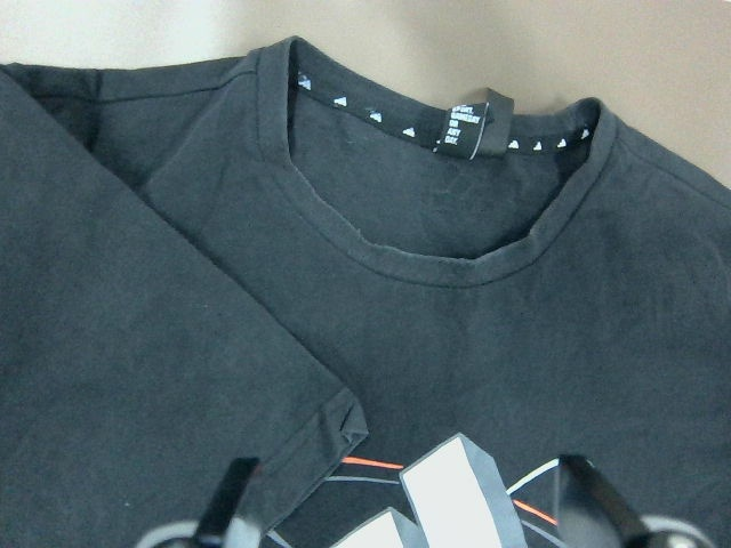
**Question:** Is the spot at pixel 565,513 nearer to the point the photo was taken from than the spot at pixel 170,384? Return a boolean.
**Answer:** true

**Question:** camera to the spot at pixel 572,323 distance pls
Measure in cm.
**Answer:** About 30.5 centimetres from the camera.

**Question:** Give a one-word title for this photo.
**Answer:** T-shirt

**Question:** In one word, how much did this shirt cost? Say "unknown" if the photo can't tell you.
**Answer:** Unknown

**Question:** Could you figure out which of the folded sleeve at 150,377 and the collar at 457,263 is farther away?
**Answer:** I think the collar.

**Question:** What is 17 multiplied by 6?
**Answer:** 17 multiplied by 6 is 102.

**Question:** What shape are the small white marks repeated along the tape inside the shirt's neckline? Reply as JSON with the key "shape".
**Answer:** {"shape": "triangle"}

